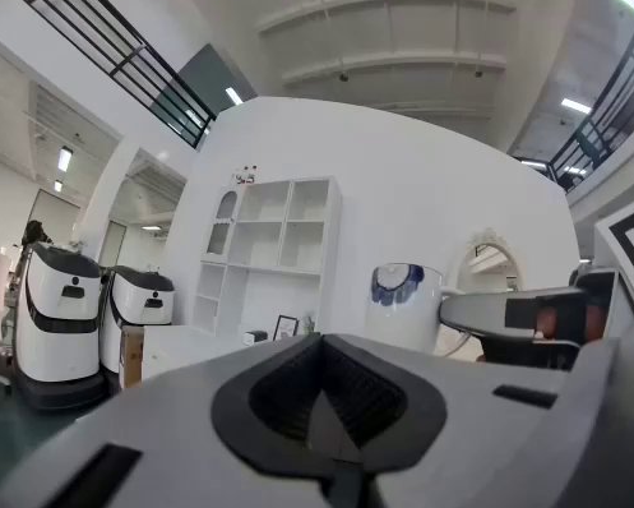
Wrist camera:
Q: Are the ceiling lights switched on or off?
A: Switched on
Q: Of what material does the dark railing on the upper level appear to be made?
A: Painted metal
Q: what's the real distance the cup at (406, 306) to the shelf at (272, 230)
Measure in cm. A rough figure will do. Number only.
A: 138
Q: Work out whether point (393, 72) or the shelf at (272, 230) is the more distant one.
A: point (393, 72)
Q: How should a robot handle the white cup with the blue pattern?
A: It should grip the cup gently yet securely and keep it upright to avoid dropping it or spilling any contents.
